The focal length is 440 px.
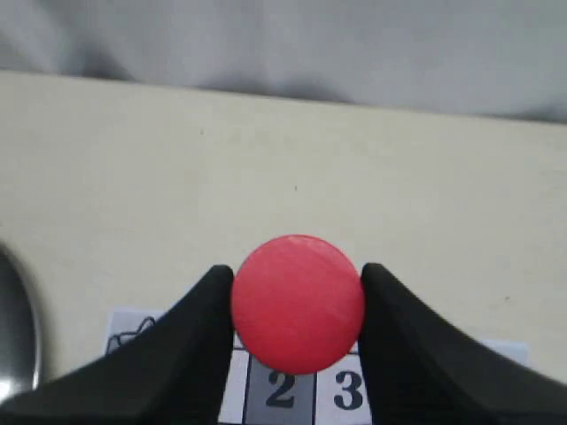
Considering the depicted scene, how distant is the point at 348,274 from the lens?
0.108m

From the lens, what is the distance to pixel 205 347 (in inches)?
3.31

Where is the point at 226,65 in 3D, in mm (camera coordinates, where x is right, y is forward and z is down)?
(-50, 387, -114)

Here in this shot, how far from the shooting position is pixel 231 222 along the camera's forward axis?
13.74 inches

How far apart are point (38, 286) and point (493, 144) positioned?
1.269ft

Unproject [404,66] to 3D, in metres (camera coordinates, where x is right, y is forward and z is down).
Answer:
(0.100, 0.361, -0.105)

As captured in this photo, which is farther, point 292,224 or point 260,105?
point 260,105

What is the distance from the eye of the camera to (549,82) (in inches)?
14.14

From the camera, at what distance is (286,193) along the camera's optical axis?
361 mm

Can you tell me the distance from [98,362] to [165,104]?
35.7 cm

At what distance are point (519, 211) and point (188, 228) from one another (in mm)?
267

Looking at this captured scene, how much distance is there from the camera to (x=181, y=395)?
65 millimetres

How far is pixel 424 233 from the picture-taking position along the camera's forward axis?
0.347m

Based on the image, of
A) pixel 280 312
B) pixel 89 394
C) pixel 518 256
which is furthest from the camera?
pixel 518 256

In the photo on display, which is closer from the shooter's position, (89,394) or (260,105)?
(89,394)

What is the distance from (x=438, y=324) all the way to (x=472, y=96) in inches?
13.59

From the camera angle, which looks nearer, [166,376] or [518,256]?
[166,376]

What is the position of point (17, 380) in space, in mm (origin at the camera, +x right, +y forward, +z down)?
(-176, 292, 123)

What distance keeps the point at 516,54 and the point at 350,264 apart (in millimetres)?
305

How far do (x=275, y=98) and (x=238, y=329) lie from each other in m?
0.324

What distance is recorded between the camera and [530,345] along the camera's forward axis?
1.017 feet

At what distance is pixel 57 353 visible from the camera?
0.305 m

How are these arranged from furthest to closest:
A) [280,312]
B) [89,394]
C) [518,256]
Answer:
[518,256], [280,312], [89,394]
